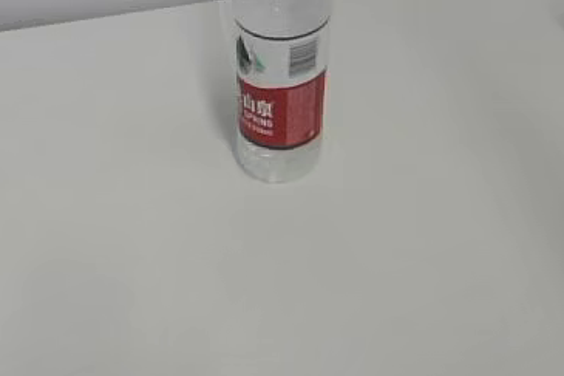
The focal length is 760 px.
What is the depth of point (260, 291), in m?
0.487
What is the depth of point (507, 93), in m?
0.594
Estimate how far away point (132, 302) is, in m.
0.490
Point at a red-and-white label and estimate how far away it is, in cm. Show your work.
Location: (282, 71)
Endpoints: (240, 85), (323, 85)
Apparent size = 323 − 240 = 83 px
Physical size ≈ 5.5 cm
Distance from the camera = focal length × physical size ÷ apparent size = 760 × 5.5 ÷ 83 = 50.4 cm
